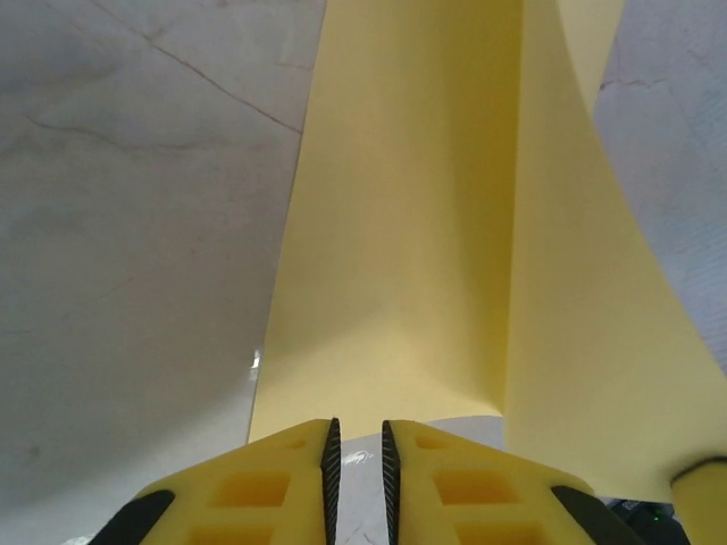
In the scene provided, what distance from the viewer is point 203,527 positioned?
5.6 cm

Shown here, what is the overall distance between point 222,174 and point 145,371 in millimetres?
42

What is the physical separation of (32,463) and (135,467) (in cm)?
1.9

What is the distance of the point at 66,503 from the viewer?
87 mm

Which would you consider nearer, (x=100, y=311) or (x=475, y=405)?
(x=100, y=311)

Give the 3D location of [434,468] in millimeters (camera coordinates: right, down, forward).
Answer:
(12, 30, 68)

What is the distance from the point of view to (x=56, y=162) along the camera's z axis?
0.07 metres

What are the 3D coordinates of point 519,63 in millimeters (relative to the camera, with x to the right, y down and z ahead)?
(43, -56, 118)

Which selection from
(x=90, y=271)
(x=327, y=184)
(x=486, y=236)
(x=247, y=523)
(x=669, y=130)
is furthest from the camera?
(x=669, y=130)

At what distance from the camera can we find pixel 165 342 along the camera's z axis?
0.09 metres

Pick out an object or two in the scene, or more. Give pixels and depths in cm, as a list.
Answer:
- sheet (409, 227): 11.6 cm

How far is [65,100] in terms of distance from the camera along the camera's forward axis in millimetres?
67

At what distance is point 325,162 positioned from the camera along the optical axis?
9.6cm

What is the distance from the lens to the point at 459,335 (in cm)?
14.0

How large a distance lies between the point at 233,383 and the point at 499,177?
90 millimetres

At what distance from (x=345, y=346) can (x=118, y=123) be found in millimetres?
72

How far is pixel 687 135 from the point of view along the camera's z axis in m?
0.19

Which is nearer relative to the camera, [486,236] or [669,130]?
[486,236]
